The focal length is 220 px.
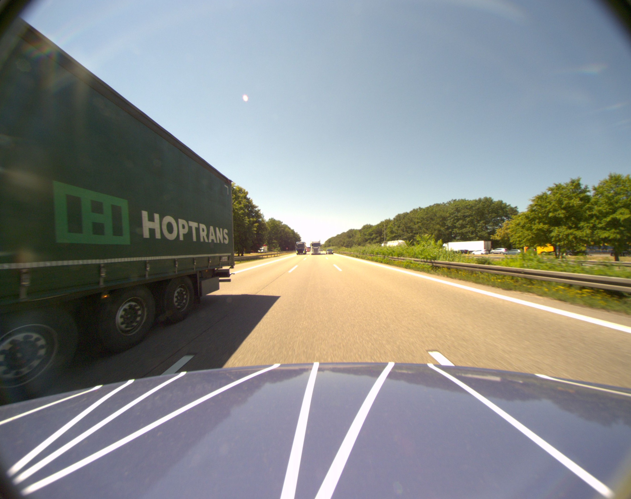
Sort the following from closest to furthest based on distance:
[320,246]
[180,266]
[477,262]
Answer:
[180,266]
[477,262]
[320,246]

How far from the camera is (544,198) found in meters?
29.4

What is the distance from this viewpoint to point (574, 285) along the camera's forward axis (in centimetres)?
576

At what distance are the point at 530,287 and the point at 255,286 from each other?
1014 centimetres

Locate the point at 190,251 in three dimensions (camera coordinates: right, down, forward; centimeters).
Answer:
(-295, 0, 517)

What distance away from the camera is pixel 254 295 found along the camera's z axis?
8.06 metres

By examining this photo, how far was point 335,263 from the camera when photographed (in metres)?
23.5

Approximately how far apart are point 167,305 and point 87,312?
121 cm

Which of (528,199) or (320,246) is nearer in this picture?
(528,199)

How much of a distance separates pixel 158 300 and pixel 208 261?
5.83ft

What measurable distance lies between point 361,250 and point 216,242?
27.5 meters

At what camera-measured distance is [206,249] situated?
5872 mm

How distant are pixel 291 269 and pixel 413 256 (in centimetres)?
903

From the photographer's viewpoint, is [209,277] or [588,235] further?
[588,235]

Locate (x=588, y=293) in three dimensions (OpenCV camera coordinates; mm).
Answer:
(7022, 1071, 5719)

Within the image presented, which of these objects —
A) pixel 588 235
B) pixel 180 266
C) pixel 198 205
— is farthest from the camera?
pixel 588 235

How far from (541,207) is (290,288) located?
37.0 meters

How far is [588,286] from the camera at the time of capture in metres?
5.50

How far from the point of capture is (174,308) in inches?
183

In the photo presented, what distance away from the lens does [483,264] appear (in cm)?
991

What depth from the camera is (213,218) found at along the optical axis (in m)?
6.44

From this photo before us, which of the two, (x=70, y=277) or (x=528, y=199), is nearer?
(x=70, y=277)

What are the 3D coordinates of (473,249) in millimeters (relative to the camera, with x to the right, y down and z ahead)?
(49186, -765, 69568)
